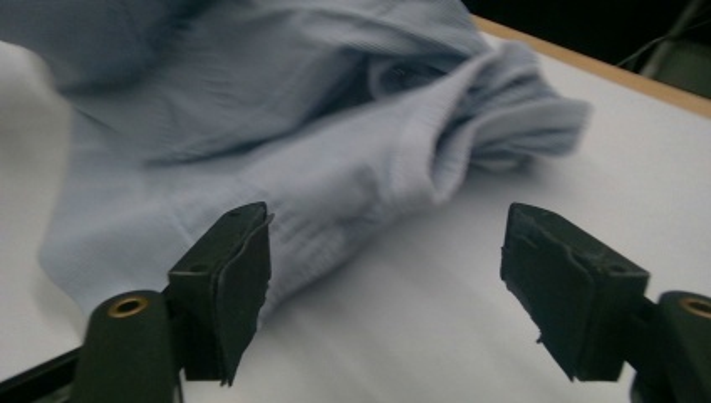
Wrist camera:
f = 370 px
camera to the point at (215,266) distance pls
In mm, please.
About 67 millimeters.
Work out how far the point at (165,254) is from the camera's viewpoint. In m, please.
About 0.168 meters.
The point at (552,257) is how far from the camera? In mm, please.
About 79 millimeters.
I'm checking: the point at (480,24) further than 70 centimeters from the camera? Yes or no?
No.
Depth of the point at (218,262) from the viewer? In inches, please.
About 2.7 inches.
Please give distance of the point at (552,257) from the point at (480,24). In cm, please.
About 50.4 centimeters.
